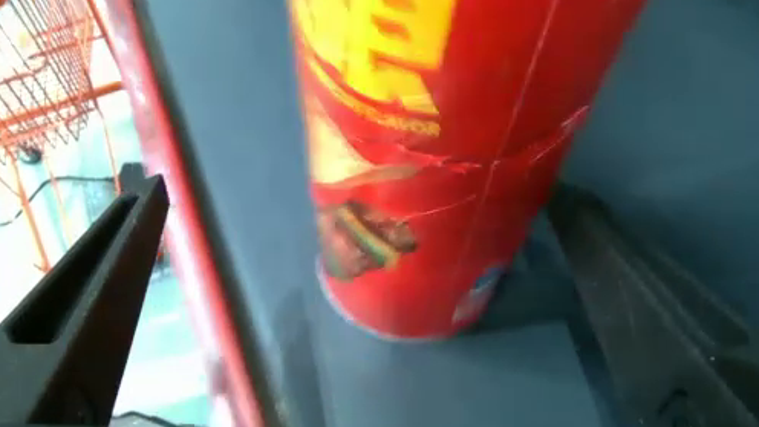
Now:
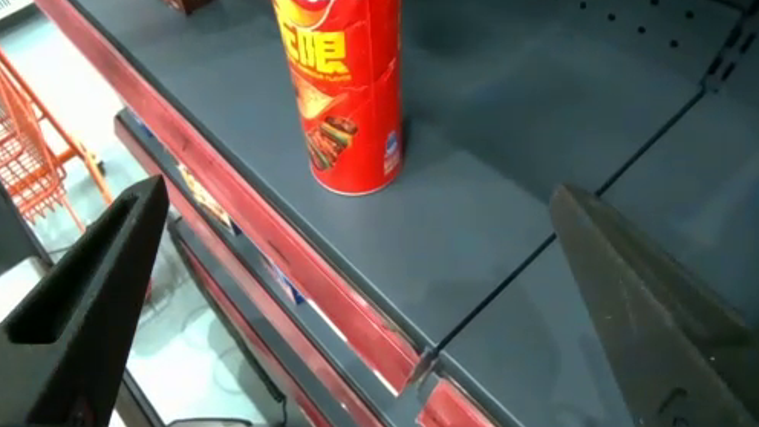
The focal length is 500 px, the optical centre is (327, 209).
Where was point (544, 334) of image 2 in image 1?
out of view
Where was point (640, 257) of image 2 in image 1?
on the gripper
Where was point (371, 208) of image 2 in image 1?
[401, 373]
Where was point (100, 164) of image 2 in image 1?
hidden
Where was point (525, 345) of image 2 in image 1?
out of view
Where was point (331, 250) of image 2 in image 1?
out of view
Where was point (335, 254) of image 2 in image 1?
out of view
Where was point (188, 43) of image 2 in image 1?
out of view
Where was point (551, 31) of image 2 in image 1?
out of view
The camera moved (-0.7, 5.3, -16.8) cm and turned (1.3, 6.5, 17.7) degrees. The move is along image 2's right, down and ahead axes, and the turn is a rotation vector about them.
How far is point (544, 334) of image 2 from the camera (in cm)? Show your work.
Match in image 1: out of view, so can't triangulate
Depth by eye ~ 27.9 cm
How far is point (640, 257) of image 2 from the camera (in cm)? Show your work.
Match in image 1: it moves with the camera, so can't triangulate
Depth by eye ~ 9.2 cm
